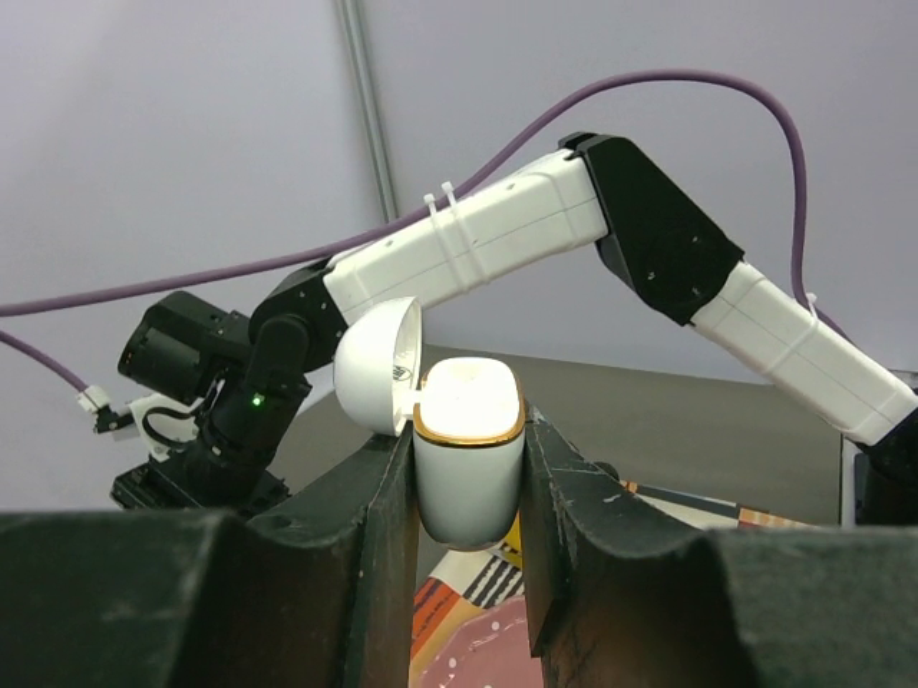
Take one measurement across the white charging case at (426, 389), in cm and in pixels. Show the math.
True span ≈ 5.4 cm
Endpoints: (370, 308), (514, 516)
Apparent span = √((514 - 370)² + (516 - 308)²) = 253 px
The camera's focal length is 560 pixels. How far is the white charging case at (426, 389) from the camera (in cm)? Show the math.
Depth = focal length · true span / apparent span = 560 · 5.4 / 253 = 12.0 cm
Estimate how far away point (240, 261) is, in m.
0.801
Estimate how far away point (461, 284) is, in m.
0.363
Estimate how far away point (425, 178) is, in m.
0.973
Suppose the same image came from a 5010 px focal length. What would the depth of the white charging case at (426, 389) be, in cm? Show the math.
Depth = focal length · true span / apparent span = 5010 · 5.4 / 253 = 106.9 cm
